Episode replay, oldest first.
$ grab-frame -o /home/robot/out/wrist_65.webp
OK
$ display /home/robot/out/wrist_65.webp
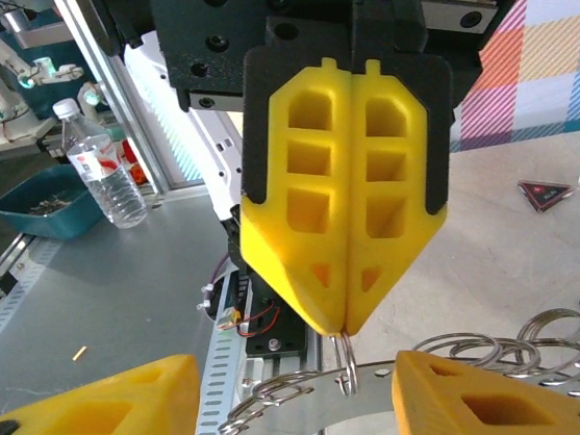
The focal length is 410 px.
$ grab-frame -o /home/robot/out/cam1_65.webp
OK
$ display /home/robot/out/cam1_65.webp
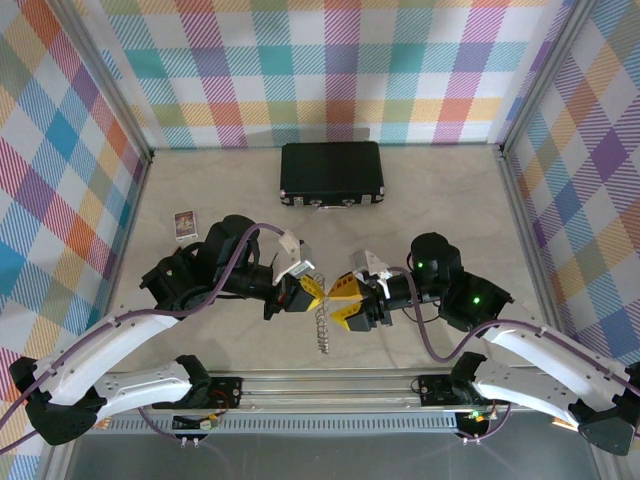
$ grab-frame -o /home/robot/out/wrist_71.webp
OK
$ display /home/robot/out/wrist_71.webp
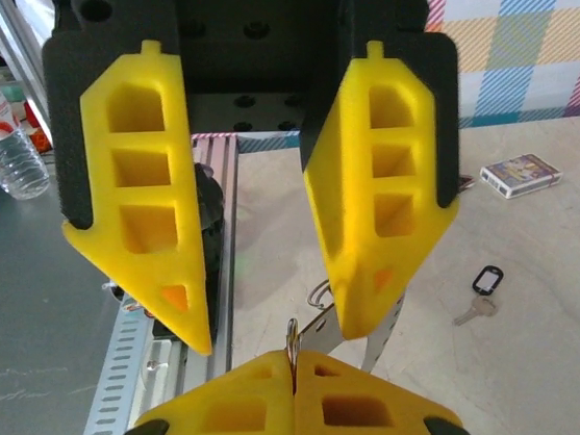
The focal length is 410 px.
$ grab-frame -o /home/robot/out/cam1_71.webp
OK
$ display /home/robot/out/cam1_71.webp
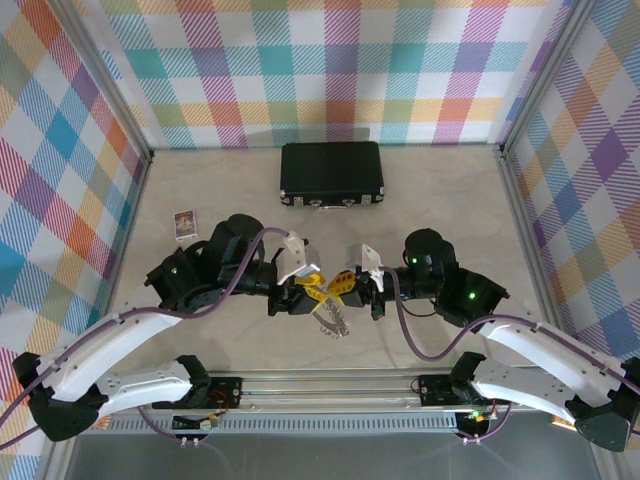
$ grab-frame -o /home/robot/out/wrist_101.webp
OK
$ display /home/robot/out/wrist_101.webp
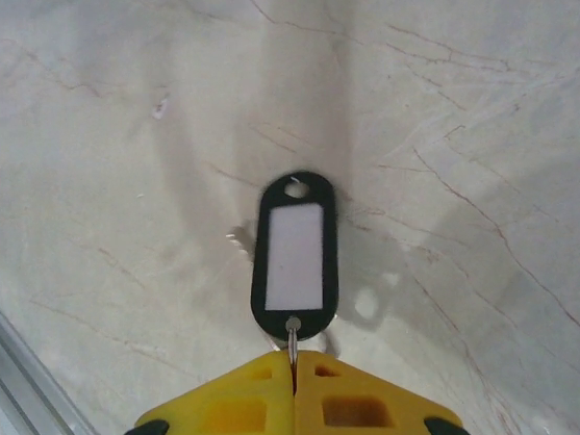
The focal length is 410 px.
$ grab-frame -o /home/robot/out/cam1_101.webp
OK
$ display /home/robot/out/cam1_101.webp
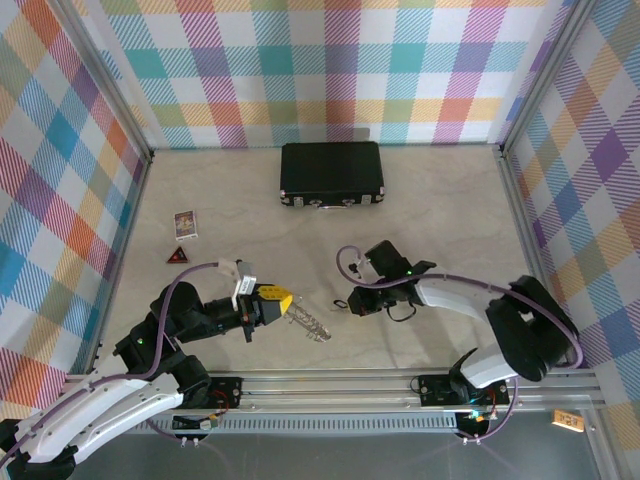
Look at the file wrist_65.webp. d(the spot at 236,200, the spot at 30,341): 381 millimetres
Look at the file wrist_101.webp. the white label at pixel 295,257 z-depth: 105 millimetres
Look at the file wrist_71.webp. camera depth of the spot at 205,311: 84 millimetres
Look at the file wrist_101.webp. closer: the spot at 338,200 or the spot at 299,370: the spot at 299,370
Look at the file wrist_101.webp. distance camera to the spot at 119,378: 185 millimetres
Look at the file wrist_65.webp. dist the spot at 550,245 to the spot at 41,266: 765 millimetres
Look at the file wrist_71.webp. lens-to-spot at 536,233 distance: 510 millimetres
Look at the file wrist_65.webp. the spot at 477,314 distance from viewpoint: 438 millimetres
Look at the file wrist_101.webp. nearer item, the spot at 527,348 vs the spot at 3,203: the spot at 527,348
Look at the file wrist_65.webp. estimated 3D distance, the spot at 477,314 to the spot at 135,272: 474 millimetres
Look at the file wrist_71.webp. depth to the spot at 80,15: 81 millimetres
